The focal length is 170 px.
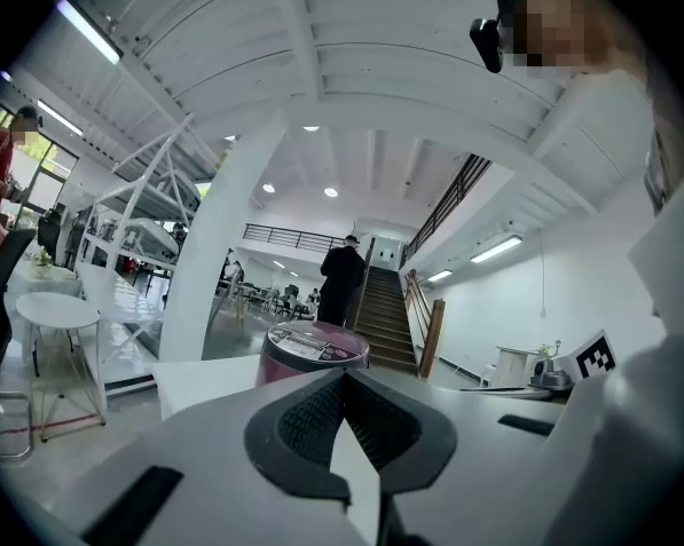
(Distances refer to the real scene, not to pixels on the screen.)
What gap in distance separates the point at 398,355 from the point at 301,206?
730.3 cm

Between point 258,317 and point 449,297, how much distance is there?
5.328m

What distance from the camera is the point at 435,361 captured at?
12.277ft

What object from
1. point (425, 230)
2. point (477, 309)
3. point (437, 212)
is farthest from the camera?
point (425, 230)

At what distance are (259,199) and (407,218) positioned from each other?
7122 mm

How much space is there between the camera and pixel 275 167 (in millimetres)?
6673

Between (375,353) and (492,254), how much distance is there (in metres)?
2.675

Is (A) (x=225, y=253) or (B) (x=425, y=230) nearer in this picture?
(A) (x=225, y=253)

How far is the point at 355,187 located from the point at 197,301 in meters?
7.875

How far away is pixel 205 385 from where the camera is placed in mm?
350

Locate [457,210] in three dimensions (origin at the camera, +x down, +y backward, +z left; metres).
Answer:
(-1.075, -2.523, -1.927)

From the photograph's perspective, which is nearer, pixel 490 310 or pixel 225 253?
pixel 225 253

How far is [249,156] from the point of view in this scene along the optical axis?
1159 mm

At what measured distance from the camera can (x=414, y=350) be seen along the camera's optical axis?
9.392ft

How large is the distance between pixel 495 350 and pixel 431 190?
6.444 m

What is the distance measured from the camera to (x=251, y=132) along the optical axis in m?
1.181

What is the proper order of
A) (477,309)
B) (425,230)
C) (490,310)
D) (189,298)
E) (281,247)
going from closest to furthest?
(189,298), (490,310), (477,309), (425,230), (281,247)

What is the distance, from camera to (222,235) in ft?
3.686

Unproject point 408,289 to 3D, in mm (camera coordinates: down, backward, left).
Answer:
(437, -4633, -1851)

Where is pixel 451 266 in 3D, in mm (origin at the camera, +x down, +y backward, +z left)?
(-216, -4276, -2993)

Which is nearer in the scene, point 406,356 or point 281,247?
point 406,356

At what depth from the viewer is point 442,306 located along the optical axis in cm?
258.7

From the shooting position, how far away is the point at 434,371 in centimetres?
284.8
